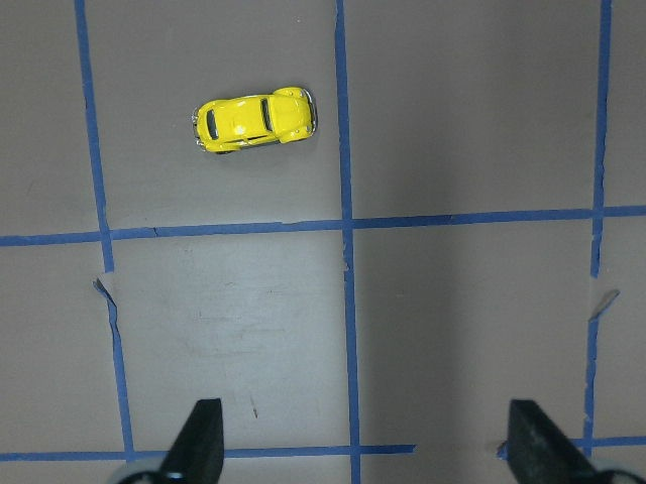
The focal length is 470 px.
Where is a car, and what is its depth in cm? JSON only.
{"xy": [281, 116], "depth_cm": 41.3}
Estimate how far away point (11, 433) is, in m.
0.495
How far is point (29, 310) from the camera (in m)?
0.472
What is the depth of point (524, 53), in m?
0.422
